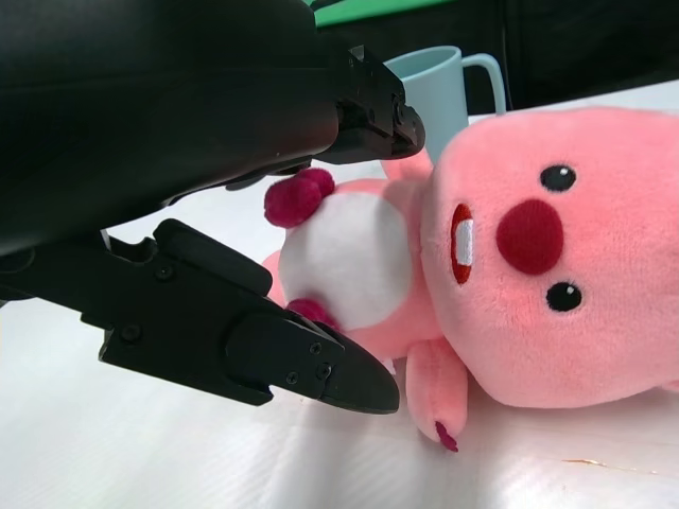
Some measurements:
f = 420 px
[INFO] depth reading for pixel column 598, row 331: 129 millimetres
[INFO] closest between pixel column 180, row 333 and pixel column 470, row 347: pixel column 180, row 333
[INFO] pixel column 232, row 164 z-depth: 73 millimetres
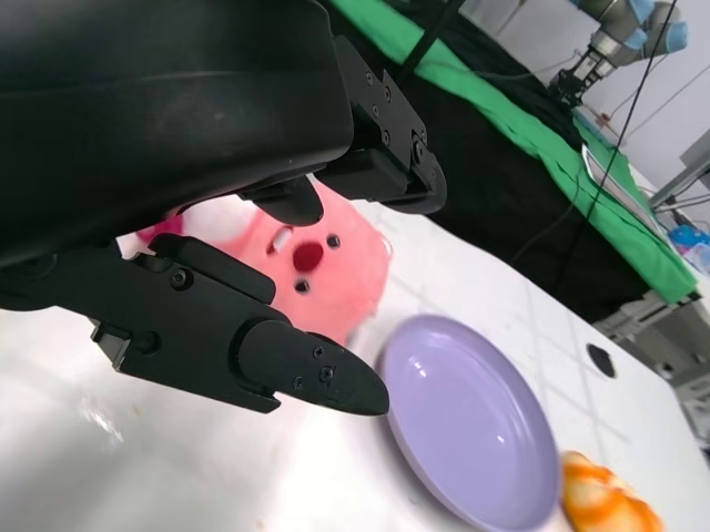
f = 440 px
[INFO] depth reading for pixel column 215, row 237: 288 millimetres
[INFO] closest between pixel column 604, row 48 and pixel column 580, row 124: pixel column 604, row 48
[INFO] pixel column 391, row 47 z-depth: 859 millimetres
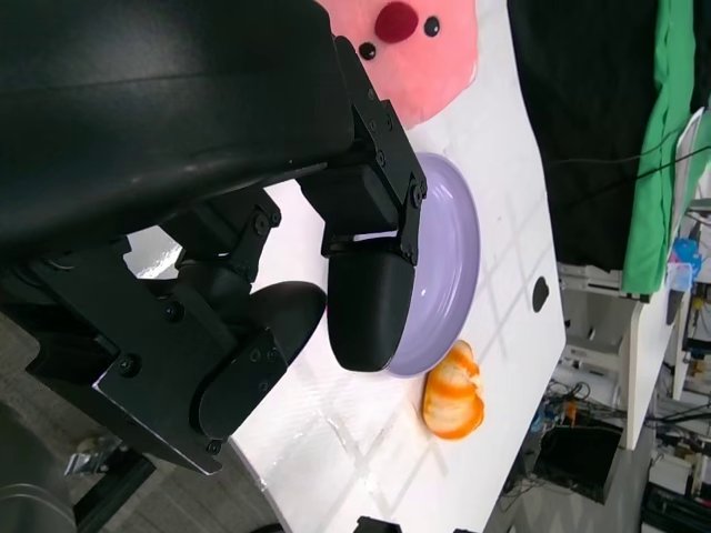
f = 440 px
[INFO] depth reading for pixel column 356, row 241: 134 millimetres
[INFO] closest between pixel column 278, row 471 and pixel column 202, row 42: pixel column 202, row 42
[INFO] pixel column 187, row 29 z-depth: 61 millimetres
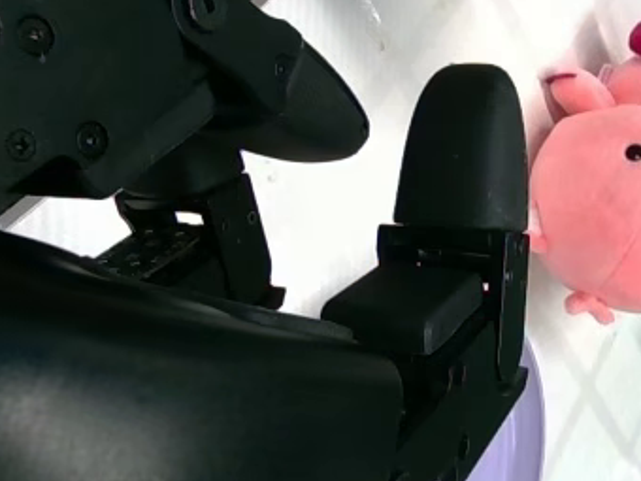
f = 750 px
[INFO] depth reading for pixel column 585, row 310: 413 millimetres
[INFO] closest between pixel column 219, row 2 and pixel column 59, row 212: pixel column 219, row 2
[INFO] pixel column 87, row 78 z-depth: 83 millimetres
